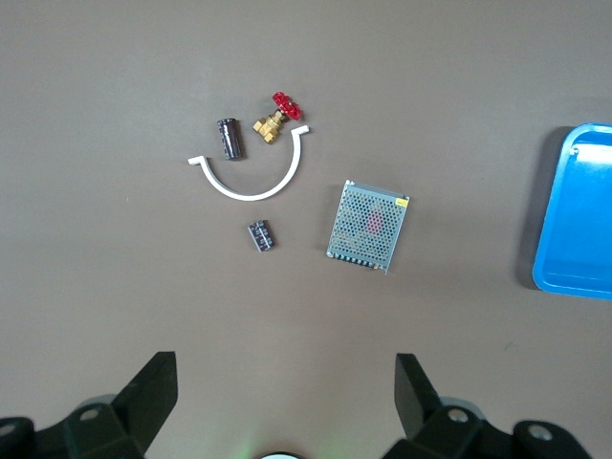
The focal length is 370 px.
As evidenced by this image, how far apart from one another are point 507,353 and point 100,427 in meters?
0.698

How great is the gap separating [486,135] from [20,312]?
2.867 feet

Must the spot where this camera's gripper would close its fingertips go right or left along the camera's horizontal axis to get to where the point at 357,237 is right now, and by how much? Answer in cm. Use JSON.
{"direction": "right", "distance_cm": 8.7}

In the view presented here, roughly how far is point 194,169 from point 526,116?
21.08 inches

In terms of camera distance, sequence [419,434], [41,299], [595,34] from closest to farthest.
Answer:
[419,434] < [595,34] < [41,299]

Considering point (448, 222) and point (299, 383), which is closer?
point (448, 222)

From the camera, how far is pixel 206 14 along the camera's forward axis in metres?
0.569

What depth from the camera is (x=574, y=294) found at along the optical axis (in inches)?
23.22

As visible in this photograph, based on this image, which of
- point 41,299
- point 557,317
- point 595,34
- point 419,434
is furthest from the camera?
point 41,299

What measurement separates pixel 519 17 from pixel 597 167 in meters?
0.260

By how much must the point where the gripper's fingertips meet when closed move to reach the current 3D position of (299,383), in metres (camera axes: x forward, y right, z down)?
(0.514, -0.007, 0.214)

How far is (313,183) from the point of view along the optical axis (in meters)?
0.609

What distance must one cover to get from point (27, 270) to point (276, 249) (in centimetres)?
45.9

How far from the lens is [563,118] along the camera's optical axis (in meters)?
0.569

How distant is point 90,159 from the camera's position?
24.46 inches

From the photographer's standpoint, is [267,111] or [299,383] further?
[299,383]

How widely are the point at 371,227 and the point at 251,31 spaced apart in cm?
35.6

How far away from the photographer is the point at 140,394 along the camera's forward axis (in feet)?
0.389

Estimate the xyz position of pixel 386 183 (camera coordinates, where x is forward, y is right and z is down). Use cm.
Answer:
(60.2, 12.6, -8.2)

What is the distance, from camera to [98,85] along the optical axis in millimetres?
598

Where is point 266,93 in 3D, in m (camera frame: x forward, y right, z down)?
(0.586, -0.068, -0.223)

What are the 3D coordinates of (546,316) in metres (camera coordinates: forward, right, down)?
(0.629, 0.407, 0.143)

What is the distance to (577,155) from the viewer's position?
0.575 m

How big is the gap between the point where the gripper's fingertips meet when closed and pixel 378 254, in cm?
44.9

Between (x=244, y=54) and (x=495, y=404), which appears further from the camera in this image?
(x=495, y=404)

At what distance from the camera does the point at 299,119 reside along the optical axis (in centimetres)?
59.0

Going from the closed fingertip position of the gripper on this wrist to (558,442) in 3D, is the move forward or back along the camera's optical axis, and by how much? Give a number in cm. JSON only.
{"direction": "back", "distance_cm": 7.2}
